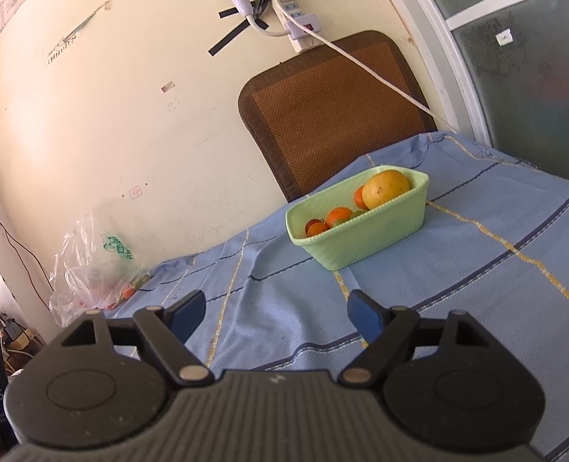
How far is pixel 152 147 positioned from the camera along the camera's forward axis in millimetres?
560

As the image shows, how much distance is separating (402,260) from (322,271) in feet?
0.313

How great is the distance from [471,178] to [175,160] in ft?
1.888

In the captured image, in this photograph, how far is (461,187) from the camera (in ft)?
1.048

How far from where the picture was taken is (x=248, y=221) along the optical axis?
0.626 meters

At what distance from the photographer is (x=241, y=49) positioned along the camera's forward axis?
19.23 inches

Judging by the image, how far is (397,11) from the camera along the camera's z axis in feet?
1.455

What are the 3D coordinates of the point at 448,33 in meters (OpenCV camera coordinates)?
(0.322, -0.379, 0.356)

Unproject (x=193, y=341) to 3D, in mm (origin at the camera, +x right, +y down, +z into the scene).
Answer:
(-107, 132, 297)

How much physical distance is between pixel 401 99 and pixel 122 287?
2.520ft

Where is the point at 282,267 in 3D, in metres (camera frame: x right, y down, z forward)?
(-0.002, 0.049, 0.372)

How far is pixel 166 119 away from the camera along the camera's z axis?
0.538 m

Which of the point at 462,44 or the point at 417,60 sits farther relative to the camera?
the point at 417,60

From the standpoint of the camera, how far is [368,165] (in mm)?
545

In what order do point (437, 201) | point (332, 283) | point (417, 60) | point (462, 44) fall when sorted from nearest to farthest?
point (332, 283) < point (437, 201) < point (462, 44) < point (417, 60)

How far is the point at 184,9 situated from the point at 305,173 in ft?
1.590

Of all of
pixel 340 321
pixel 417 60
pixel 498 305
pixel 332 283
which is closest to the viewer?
pixel 498 305

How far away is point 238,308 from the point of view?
31.3cm

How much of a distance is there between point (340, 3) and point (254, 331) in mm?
649

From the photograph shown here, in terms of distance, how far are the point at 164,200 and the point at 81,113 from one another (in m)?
0.338

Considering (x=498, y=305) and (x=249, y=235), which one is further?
(x=249, y=235)

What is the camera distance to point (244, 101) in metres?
0.504
